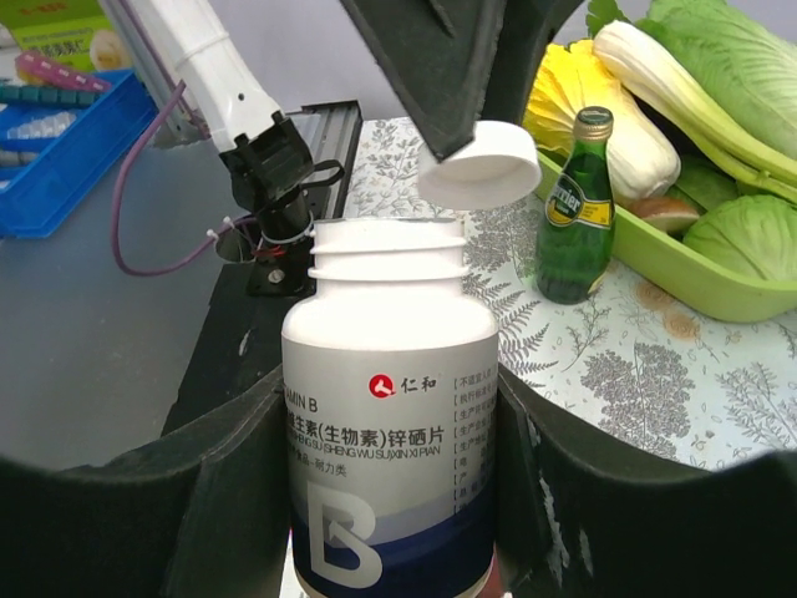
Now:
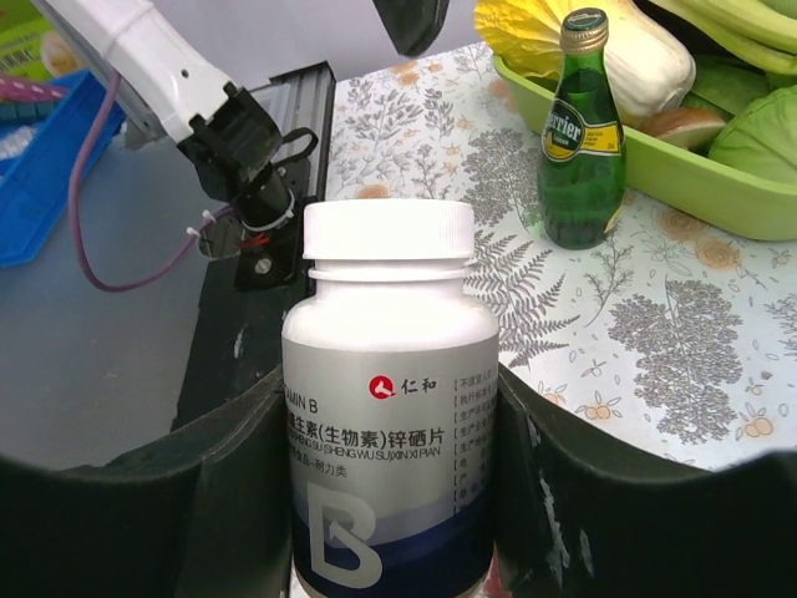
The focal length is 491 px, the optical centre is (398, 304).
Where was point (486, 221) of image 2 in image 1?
[485, 267]
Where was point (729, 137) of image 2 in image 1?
[701, 229]
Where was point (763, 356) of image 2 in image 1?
[709, 418]
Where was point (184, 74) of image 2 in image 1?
[241, 97]
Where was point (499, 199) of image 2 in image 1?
[499, 250]
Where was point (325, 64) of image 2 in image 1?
[355, 102]
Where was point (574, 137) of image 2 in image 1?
[574, 208]
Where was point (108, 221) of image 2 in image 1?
[130, 211]
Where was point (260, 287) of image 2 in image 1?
[271, 294]
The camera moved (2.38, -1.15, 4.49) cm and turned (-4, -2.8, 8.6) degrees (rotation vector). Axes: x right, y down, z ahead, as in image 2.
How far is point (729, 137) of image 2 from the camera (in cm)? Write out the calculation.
Match in image 1: (701, 229)
Lens distortion: small
With the camera's turn undone = (701, 229) rotated by (4, 2.8, -8.6) degrees = (722, 142)
Disparity in x = 722 - 729 = -7 px, too small to triangulate
Depth by eye: about 35.5 cm
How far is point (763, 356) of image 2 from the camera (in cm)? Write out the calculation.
Match in image 1: (709, 418)
Lens distortion: small
With the camera's turn undone = (709, 418) rotated by (4, 2.8, -8.6) degrees = (752, 335)
Disparity in y = 335 - 356 = -21 px
Pixels from centre = 335 - 304 = 31 px
Depth = (focal length * move down - pixels from centre * move ahead) / disparity = (491 * (-1.15) - 31 * 4.49) / (-21) = (-564.65 - 139.19) / (-21) = -703.84 / (-21) = 33.5 cm
